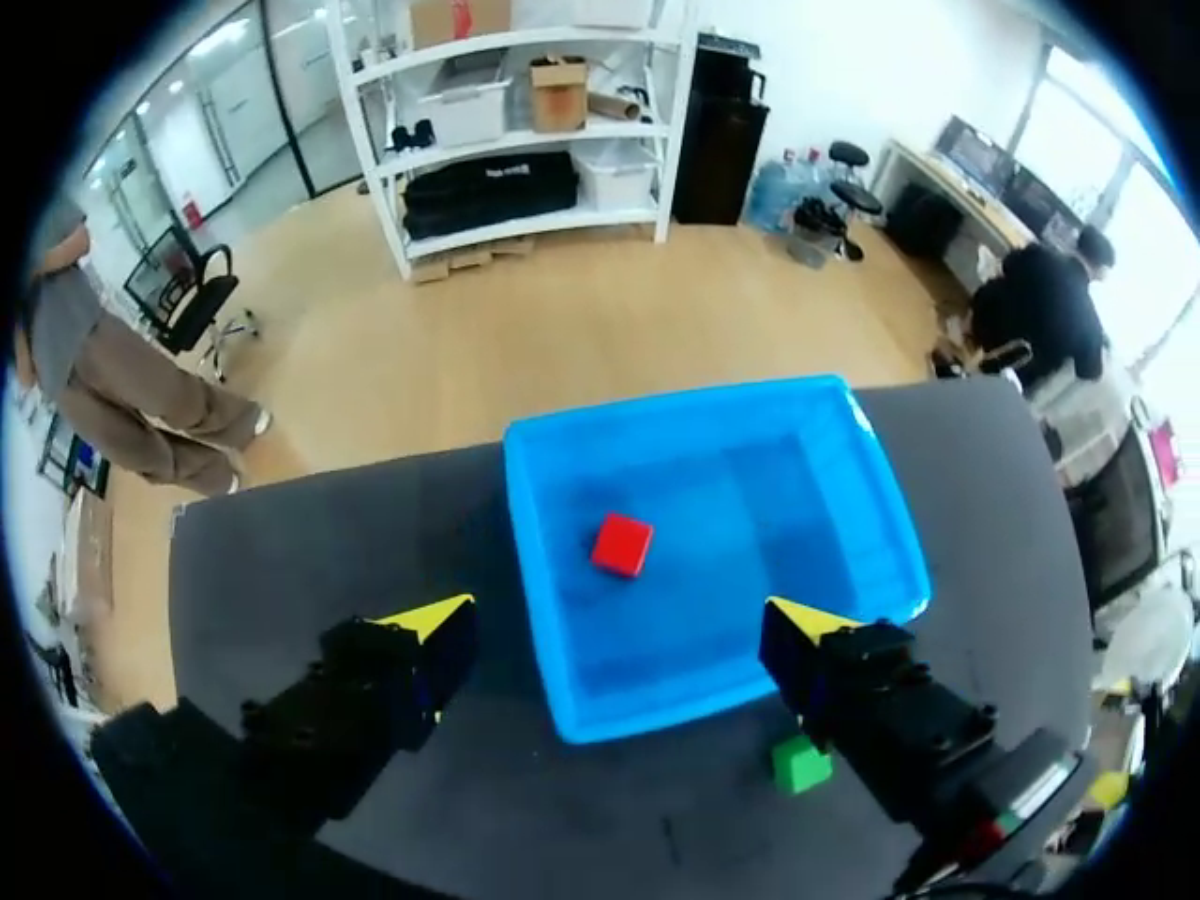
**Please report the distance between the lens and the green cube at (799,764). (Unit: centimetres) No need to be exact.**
The green cube at (799,764) sits about 17 centimetres away.

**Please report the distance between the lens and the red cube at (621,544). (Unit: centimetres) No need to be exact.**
The red cube at (621,544) sits about 22 centimetres away.

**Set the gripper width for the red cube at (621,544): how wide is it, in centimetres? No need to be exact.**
Roughly 3 centimetres.

